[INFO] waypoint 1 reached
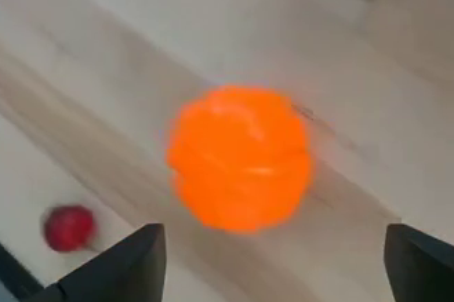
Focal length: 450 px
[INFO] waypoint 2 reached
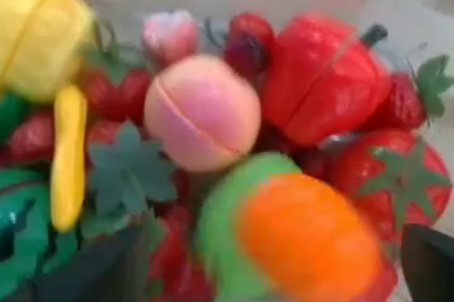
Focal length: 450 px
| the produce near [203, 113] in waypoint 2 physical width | 4.7 centimeters |
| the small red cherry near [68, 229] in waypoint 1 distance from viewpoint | 20.3 centimeters |
